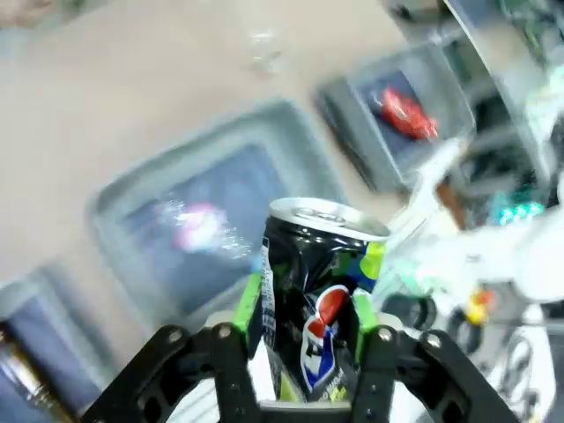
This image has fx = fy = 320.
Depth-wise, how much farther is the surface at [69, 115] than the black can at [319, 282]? 245 mm
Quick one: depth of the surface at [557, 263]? 398 mm
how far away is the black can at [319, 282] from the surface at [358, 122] 390 mm
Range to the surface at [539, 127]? 1278 mm
